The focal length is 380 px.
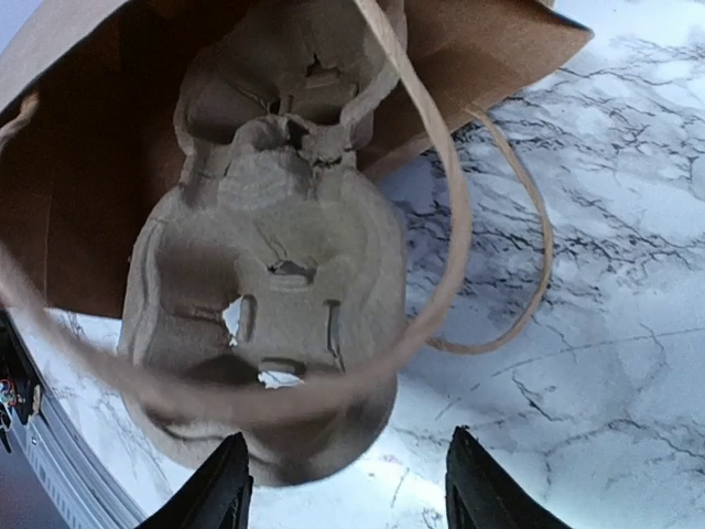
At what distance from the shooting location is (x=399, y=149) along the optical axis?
0.17 meters

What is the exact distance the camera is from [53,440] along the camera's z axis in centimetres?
26.6

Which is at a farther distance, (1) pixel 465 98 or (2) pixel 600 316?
(1) pixel 465 98

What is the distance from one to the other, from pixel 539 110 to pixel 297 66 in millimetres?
116

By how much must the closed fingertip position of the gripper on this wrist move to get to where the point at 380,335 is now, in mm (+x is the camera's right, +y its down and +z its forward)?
(9, -32, 6)

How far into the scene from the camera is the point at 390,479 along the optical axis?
0.15 m

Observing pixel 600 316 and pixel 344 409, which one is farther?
pixel 600 316

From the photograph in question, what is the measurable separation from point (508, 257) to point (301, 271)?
0.09 m

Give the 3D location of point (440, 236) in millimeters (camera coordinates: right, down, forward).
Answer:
(43, -11, 164)

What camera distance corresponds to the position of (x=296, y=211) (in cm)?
12.3

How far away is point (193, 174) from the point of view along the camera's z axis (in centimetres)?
13.6

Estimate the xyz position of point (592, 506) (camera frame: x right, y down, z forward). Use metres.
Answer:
(0.106, 0.104, 0.114)

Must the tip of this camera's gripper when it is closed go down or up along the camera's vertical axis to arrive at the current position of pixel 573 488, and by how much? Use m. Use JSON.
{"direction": "down", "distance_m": 0.044}

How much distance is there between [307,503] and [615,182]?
209 mm

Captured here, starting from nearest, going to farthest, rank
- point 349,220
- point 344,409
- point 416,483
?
point 344,409 → point 349,220 → point 416,483

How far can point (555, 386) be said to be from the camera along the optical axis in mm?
133

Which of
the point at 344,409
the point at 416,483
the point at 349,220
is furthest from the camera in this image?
the point at 416,483

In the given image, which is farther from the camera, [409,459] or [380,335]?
[409,459]

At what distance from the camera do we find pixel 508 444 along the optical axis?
0.14m

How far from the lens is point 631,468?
0.11 meters

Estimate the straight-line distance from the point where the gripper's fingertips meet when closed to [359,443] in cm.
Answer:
0.5

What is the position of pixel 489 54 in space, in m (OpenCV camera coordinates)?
(0.073, -0.103, 0.161)

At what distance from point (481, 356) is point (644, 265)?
0.08 m

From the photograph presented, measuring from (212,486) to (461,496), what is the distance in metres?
0.06

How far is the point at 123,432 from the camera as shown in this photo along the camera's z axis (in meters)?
0.22

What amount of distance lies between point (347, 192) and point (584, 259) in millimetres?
104

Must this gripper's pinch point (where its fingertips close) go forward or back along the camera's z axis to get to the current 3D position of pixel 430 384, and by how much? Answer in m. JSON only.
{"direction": "forward", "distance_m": 0.060}
